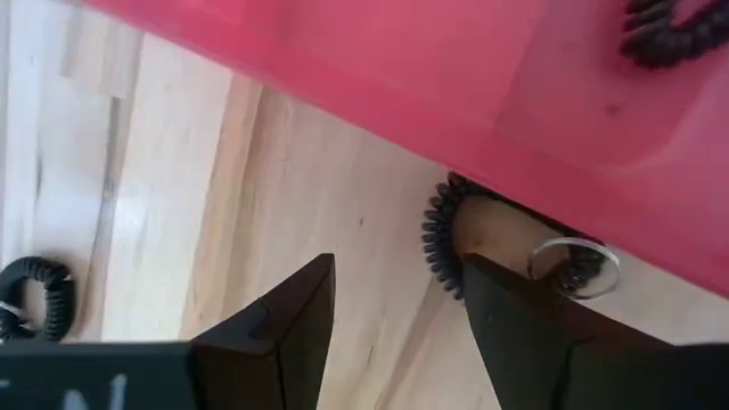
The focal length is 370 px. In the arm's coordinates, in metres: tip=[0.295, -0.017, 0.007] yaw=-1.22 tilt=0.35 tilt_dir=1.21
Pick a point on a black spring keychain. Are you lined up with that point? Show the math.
Black spring keychain: pixel (447, 232)
Where the gripper would land: (408, 262)
Offset right in the image ≈ 0.013 m
Offset up in the image ≈ 0.011 m
Image right, in the arm's axes = (cos(yaw), sin(yaw)) = (cos(-1.22), sin(-1.22)) = (0.344, -0.939)
Image up, in the arm's axes = (-sin(yaw), cos(yaw)) = (0.939, 0.344)
Move = offset right * image right + offset up * image up = 0.013 * (0.344, -0.939) + 0.011 * (0.939, 0.344) = (0.015, -0.008) m
New position = tip + move = (0.295, -0.017) + (0.015, -0.008) = (0.310, -0.025) m
Distance to move = sqrt(0.015^2 + (-0.008)^2) = 0.017 m
Lined up (within 0.02 m)? 0.017 < 0.02, so yes
